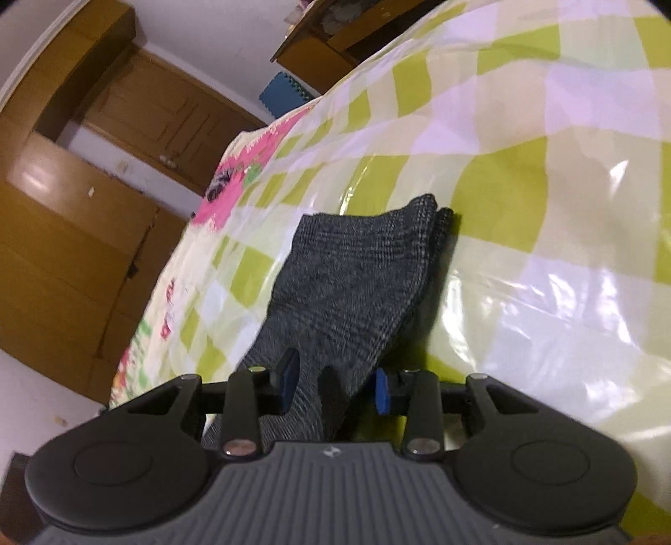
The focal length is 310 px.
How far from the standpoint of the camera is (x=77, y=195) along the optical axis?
1.56 metres

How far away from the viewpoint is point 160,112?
214.3 centimetres

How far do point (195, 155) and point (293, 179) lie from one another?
8.365 feet

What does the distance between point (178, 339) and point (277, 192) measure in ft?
0.91

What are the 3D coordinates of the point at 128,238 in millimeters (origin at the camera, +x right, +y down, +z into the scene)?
(-1429, -302, 1829)

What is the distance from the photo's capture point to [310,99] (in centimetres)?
196.9

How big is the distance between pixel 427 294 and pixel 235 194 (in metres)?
0.62

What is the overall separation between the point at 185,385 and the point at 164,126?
2902mm

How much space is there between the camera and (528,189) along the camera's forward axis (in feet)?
0.35

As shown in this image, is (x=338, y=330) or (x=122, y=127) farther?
(x=122, y=127)

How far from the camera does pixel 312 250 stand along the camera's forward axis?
0.668 ft

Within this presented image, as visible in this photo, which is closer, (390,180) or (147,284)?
(390,180)

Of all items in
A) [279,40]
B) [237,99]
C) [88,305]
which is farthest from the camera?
[237,99]

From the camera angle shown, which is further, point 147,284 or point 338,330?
point 147,284

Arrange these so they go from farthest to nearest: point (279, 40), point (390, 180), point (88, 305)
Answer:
point (88, 305), point (279, 40), point (390, 180)

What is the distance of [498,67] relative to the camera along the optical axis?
0.414 ft

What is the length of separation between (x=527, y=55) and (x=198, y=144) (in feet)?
9.28

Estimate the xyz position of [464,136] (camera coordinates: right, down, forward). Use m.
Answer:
(0.076, -0.084, 0.154)

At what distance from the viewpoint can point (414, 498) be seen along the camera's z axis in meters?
0.04

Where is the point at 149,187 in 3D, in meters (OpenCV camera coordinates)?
(-1.578, -0.815, 2.262)

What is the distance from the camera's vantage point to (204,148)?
2416 millimetres

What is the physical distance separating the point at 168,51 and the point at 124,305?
2.29 m

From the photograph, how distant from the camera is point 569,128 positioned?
0.278 feet
